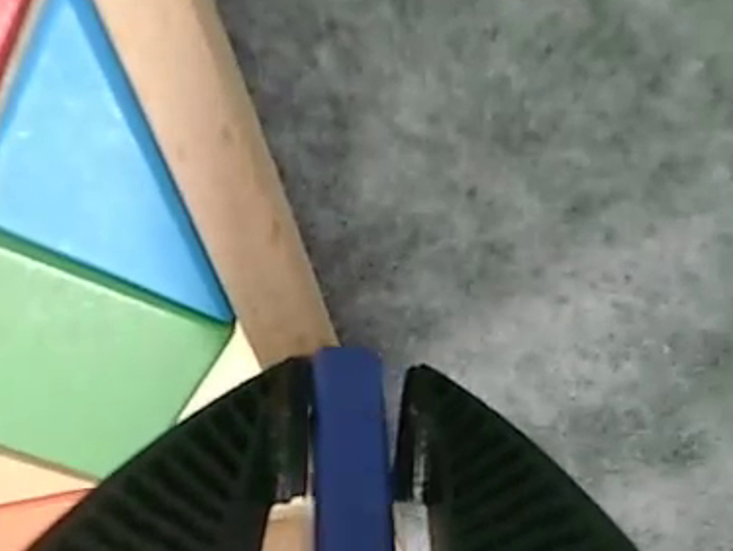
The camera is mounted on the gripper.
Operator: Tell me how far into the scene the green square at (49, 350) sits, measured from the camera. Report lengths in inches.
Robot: The green square at (49, 350) sits about 4.8 inches away.
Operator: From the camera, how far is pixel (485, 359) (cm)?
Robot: It's about 13.5 centimeters away.
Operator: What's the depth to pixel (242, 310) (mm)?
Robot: Somewhere near 119 millimeters.
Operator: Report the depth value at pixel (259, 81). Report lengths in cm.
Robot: Somewhere near 10.4 centimeters.
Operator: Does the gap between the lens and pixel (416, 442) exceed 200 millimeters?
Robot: No
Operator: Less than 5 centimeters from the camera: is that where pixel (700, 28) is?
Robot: No
